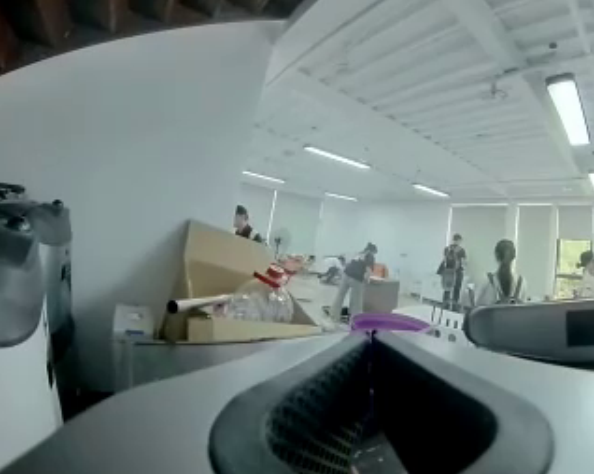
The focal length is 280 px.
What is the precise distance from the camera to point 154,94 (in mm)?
1347

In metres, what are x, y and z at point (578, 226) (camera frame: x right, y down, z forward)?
(4.724, -0.013, 3.330)

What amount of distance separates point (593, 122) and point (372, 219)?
11.969 ft

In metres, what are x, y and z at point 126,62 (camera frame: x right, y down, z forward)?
(-0.915, -0.834, 1.231)

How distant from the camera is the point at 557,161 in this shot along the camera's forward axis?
9.341 ft

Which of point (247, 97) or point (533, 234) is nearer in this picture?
point (247, 97)

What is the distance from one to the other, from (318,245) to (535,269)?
400.1 cm

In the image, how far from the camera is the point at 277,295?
1.119 meters

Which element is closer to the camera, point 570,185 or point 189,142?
point 189,142

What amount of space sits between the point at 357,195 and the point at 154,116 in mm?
3822

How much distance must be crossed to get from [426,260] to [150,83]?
4.364m

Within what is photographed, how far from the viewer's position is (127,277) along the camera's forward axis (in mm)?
1456

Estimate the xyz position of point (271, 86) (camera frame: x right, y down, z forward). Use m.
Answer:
(-0.278, -1.355, 2.396)

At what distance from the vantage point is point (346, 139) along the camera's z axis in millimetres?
3824

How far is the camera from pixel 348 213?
200.94 inches

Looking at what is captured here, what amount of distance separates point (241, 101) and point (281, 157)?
10.534ft

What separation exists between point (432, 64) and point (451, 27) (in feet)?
1.624

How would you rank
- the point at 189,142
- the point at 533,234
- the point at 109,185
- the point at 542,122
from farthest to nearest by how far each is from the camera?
the point at 533,234
the point at 542,122
the point at 189,142
the point at 109,185

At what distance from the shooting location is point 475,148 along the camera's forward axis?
125.58 inches

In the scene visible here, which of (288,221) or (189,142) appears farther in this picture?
(288,221)

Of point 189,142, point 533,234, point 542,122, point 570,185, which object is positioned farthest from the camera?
point 533,234

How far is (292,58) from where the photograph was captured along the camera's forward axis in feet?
6.046

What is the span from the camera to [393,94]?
8.111 feet
